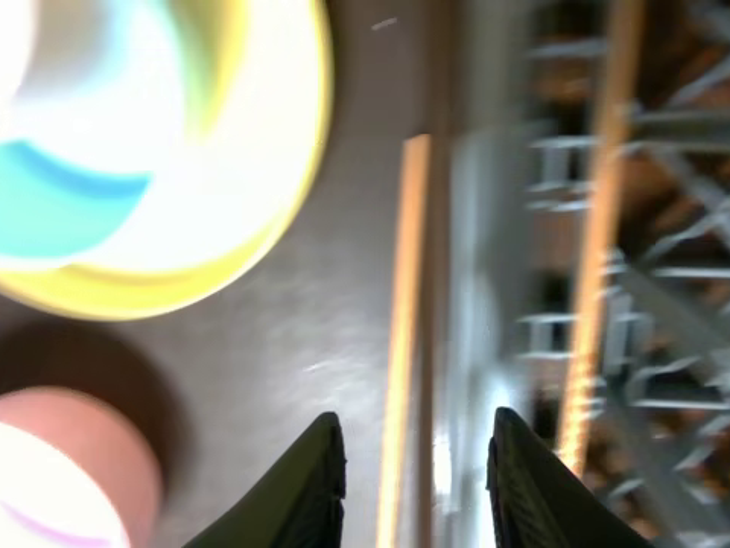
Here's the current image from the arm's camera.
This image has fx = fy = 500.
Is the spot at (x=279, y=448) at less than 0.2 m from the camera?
no
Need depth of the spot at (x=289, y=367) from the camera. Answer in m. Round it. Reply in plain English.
Its depth is about 0.23 m.
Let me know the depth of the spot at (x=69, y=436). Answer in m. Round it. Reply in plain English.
I'd say 0.22 m.
